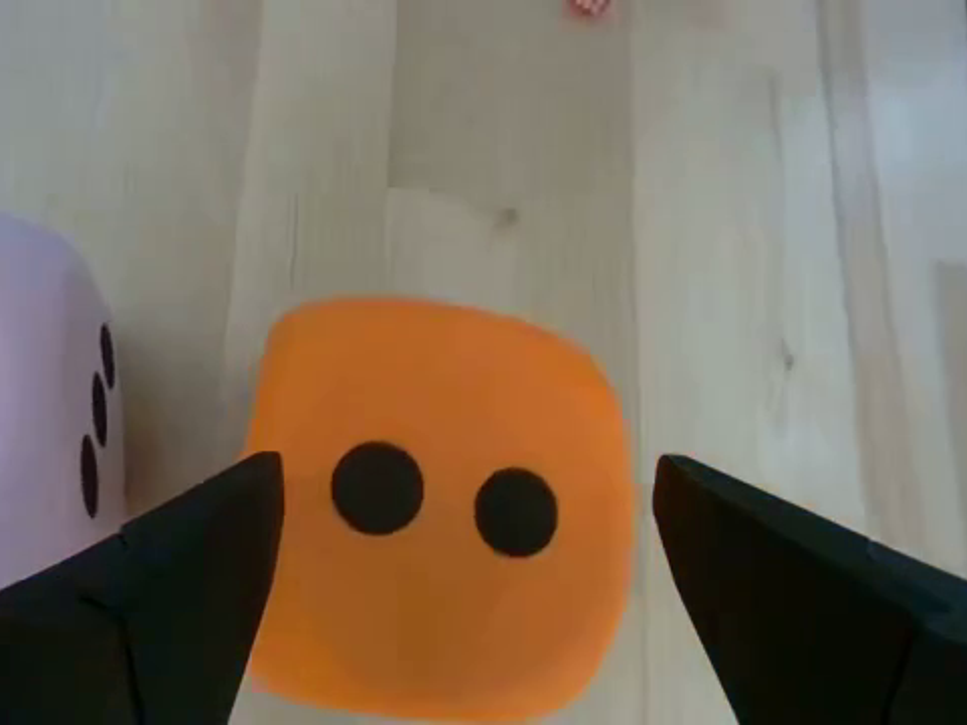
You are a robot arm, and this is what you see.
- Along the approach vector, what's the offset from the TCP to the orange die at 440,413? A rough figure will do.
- 2 centimeters
